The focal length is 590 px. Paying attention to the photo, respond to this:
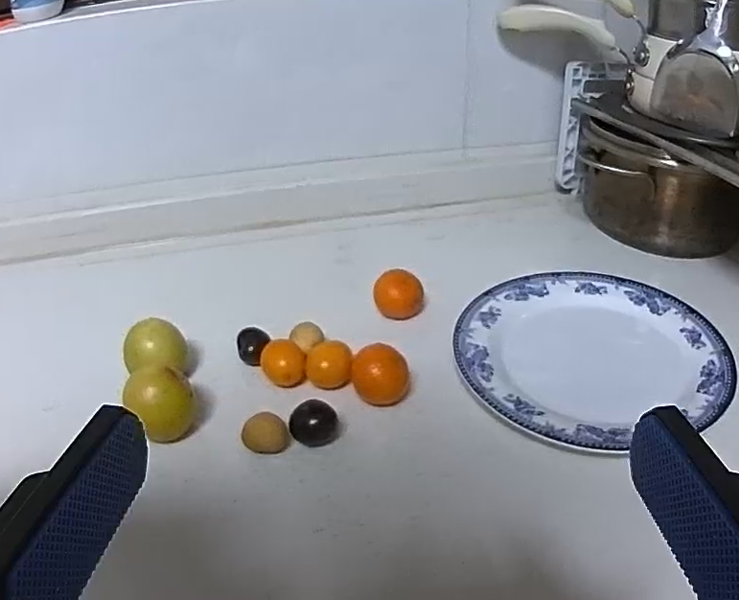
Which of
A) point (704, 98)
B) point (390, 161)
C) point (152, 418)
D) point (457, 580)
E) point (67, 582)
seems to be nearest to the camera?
point (67, 582)

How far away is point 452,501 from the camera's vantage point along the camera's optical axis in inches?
12.59

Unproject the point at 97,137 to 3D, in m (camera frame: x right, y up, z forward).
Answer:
(-0.277, 0.157, 0.536)

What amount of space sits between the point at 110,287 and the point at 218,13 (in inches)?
11.02

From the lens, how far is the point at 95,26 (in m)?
0.478

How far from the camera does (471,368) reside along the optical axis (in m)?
0.400

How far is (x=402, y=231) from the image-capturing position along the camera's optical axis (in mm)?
610

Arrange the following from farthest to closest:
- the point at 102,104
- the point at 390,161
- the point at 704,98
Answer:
the point at 390,161, the point at 102,104, the point at 704,98

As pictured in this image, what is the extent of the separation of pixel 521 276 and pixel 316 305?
178mm

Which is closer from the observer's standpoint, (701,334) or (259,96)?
(701,334)

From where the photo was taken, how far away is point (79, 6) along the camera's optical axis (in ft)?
1.659

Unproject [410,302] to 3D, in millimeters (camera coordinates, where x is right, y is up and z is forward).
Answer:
(32, -2, 463)

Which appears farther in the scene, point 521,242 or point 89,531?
point 521,242

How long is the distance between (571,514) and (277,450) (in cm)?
17.7

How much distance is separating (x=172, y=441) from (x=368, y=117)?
39.7 centimetres

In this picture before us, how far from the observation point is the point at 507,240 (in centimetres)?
59.3

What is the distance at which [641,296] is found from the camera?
47.0 cm

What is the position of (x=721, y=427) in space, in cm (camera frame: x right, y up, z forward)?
(23.8, -9.4, 34.8)

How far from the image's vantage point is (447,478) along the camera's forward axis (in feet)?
1.097

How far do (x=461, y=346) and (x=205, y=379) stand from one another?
18.6 centimetres

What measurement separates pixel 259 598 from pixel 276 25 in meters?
0.494

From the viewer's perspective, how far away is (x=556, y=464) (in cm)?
33.9
